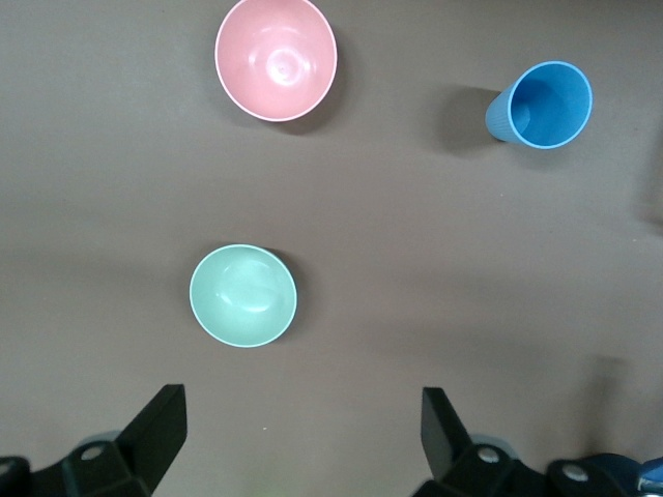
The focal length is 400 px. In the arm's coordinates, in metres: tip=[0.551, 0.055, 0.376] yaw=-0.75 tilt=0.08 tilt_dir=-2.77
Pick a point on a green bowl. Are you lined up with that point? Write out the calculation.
Green bowl: at (242, 292)
Going straight down, the gripper lands at: (332, 242)
Error right in the image ≈ -0.125 m
Error up in the image ≈ -0.068 m
Image right, in the arm's axes = (cos(yaw), sin(yaw)) = (cos(-0.75), sin(-0.75)) = (0.732, -0.682)
Image up, in the arm's axes = (-sin(yaw), cos(yaw)) = (0.682, 0.732)
Move = error right * image right + error up * image up = -0.125 * (0.732, -0.682) + (-0.068) * (0.682, 0.732) = (-0.138, 0.035) m
Target = tip + move = (0.551, 0.055) + (-0.138, 0.035) = (0.413, 0.090) m
Length of the move = sqrt((-0.138)^2 + 0.035^2) = 0.142 m
Lined up (within 0.02 m)? 0.142 >= 0.02, so no
